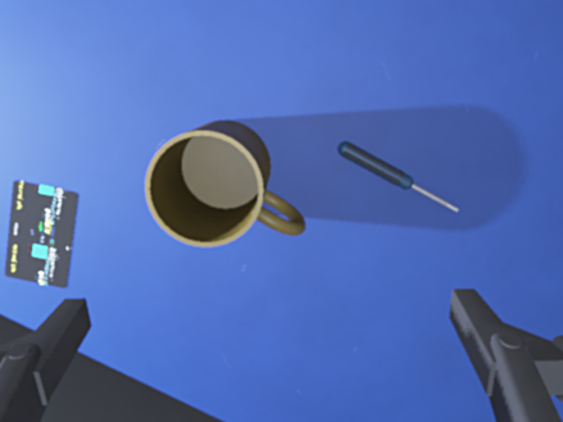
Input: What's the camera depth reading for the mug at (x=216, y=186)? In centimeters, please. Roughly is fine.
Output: 40
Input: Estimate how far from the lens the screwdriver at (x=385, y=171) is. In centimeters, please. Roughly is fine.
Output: 39
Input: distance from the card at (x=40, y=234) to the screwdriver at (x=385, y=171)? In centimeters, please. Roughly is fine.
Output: 29
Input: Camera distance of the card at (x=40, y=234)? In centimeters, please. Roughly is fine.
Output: 42
